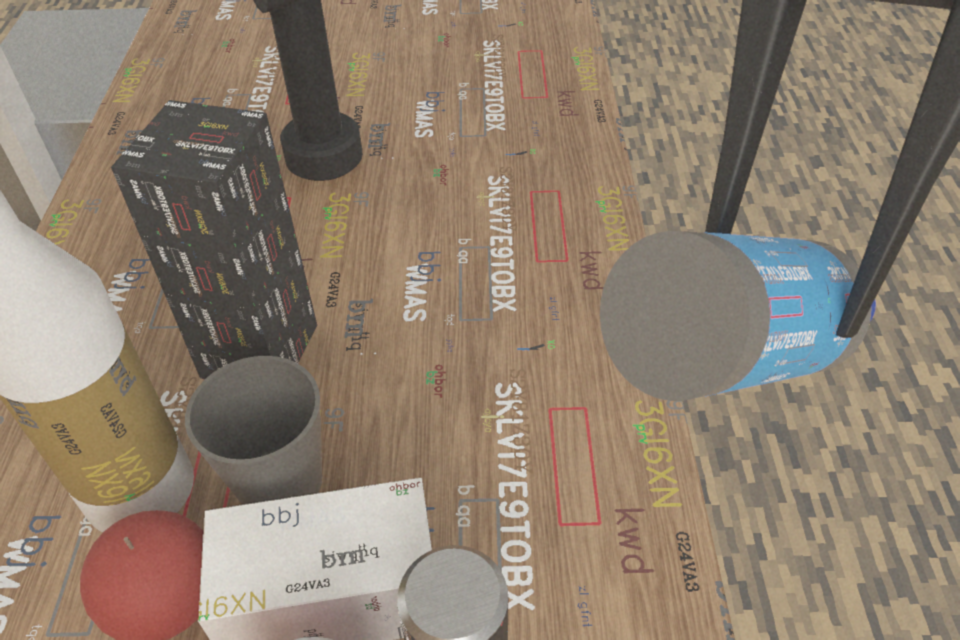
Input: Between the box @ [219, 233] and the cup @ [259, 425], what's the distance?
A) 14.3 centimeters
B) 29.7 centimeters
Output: A
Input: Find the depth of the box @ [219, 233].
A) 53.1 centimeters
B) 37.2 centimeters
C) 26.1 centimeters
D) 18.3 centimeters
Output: A
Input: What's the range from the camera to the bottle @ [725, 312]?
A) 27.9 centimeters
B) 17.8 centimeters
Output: A
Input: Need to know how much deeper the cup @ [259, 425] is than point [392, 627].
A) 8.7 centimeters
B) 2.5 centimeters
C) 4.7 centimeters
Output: A
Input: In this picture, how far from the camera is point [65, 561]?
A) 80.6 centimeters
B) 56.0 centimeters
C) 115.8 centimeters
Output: B
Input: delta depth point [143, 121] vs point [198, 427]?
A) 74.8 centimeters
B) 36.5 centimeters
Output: B
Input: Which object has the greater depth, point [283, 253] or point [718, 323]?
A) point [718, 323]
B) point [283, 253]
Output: B
